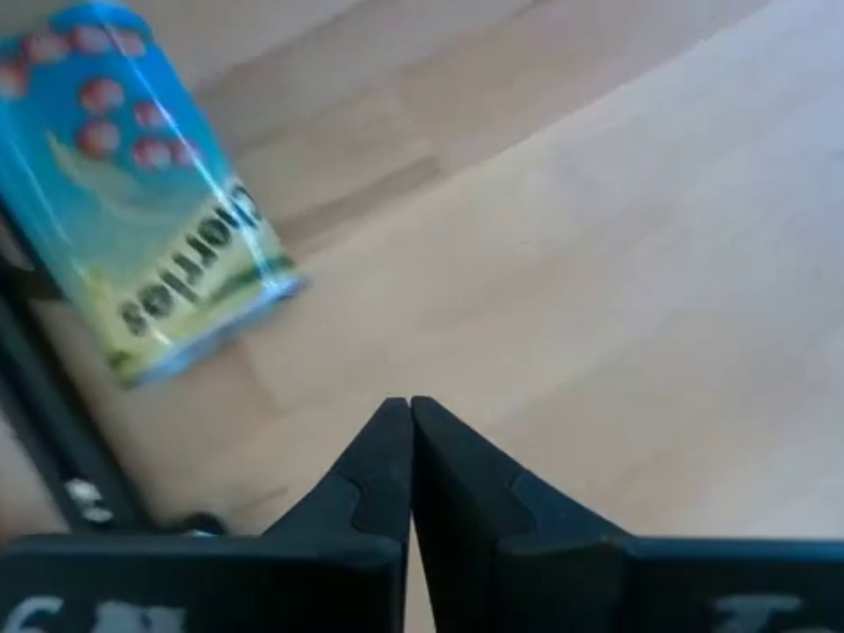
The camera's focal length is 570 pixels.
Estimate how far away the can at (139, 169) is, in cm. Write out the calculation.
Real span ≈ 5.9 cm
Opposite edges: (27, 240), (207, 127)
Span in the image = √((207 - 27)² + (240 - 127)²) = 213 px
Depth = focal length · real span / span in the image = 570 · 5.9 / 213 = 15.8 cm
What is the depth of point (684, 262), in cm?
24.1
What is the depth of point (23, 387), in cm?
19.2
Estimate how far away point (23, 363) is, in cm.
19.2
